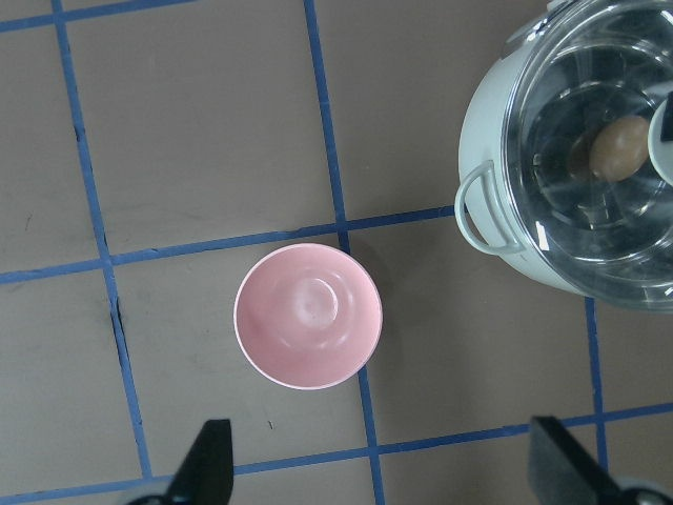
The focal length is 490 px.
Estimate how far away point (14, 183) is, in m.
0.479
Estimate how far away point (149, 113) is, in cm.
47.2
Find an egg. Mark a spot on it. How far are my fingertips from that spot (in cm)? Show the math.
Where the fingertips would meet: pixel (376, 428), depth ≈ 16.0 cm
Egg: pixel (617, 153), depth ≈ 40.6 cm
Forward = object depth - fingertip depth = 40.6 - 16.0 = 24.6 cm
Right of the fingertips ≈ 22.0 cm
Down from the fingertips ≈ -14.1 cm
Straight-line distance = sqrt(forward^2 + right^2 + down^2) = sqrt(24.6^2 + 22.0^2 + (-14.1)^2) = 35.9 cm
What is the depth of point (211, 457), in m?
0.125
